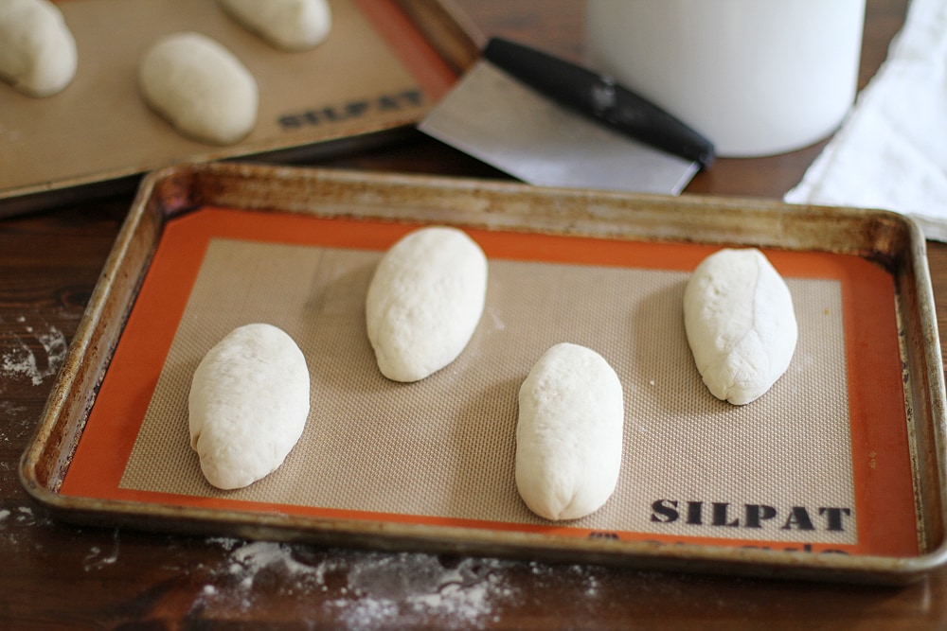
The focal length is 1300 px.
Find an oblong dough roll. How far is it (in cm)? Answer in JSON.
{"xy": [569, 433], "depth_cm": 62.7}
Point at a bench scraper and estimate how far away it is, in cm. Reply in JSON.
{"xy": [565, 126], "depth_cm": 81.0}
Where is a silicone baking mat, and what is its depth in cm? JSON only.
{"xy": [472, 407], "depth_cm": 66.7}
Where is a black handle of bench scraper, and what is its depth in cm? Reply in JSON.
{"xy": [600, 98], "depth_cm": 80.1}
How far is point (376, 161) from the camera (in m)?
0.826
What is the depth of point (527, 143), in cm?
79.7
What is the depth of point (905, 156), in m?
0.801
